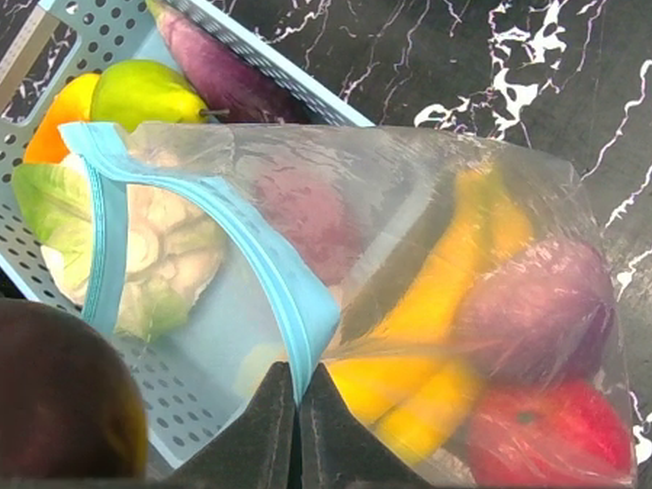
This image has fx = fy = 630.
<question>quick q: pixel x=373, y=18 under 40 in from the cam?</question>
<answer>Yep</answer>
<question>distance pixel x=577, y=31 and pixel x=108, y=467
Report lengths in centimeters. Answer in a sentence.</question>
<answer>The distance from pixel x=577, y=31 to pixel x=108, y=467 is 36.8 cm.</answer>
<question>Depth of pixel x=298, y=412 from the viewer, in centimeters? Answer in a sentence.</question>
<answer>The camera is separated from pixel x=298, y=412 by 10.9 cm.</answer>
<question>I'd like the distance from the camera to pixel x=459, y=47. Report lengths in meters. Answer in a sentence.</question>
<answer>The range from the camera to pixel x=459, y=47 is 0.403 m.</answer>
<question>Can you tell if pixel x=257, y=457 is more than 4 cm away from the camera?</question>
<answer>Yep</answer>
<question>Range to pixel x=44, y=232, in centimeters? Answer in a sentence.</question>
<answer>The range from the camera to pixel x=44, y=232 is 37.2 cm.</answer>
